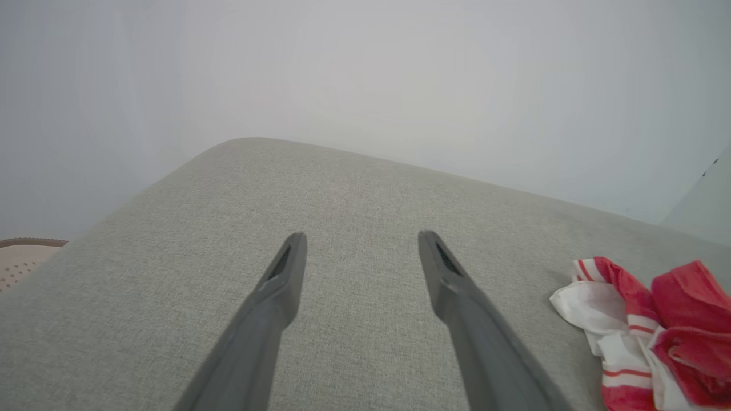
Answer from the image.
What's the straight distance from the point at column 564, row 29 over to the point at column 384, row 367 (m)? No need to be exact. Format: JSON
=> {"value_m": 0.62}
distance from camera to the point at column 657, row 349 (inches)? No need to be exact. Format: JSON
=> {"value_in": 8}
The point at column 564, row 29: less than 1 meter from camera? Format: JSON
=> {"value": true}
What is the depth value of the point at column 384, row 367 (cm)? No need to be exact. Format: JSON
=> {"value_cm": 20}
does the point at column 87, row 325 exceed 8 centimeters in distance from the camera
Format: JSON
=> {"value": true}
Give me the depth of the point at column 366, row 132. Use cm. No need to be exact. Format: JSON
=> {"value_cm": 63}
